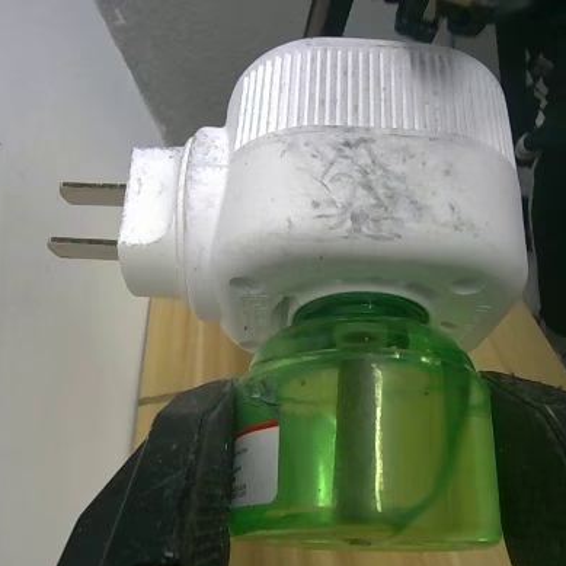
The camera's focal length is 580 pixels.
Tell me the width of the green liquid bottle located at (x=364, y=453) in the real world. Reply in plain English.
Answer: The physical width of the green liquid bottle located at (x=364, y=453) comes out to 37 mm.
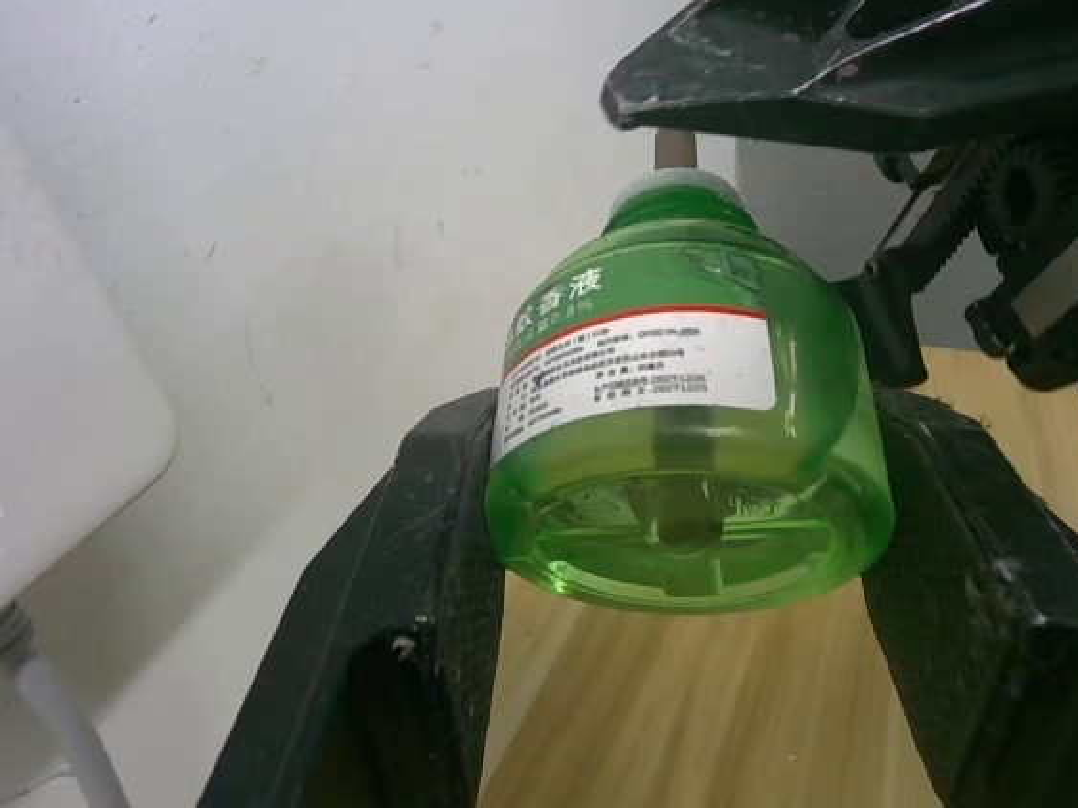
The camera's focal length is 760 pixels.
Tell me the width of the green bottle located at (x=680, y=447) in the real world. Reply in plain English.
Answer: The physical width of the green bottle located at (x=680, y=447) comes out to 39 mm.
